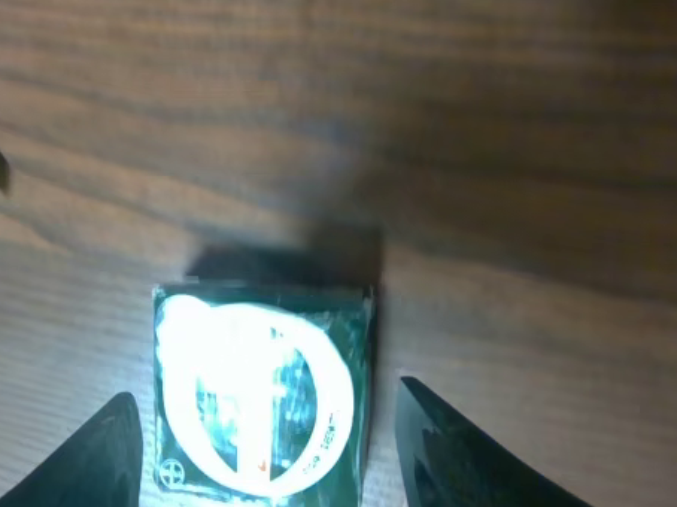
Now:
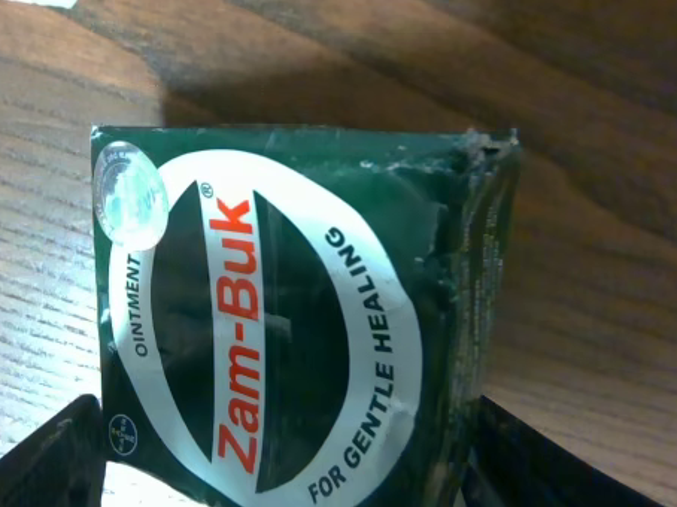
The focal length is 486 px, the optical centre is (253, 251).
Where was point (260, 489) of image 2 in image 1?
moved
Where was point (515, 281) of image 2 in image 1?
hidden
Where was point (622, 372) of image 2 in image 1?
hidden
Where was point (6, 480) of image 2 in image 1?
on the gripper
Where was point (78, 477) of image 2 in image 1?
on the gripper
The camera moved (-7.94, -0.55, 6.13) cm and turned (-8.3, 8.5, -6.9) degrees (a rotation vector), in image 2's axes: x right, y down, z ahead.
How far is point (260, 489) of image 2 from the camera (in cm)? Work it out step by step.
Same point in image 1: it moved, so can't triangulate
Depth: about 7.6 cm
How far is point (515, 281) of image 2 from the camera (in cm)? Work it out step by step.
Same point in image 1: hidden, so can't triangulate
Depth: about 9.9 cm
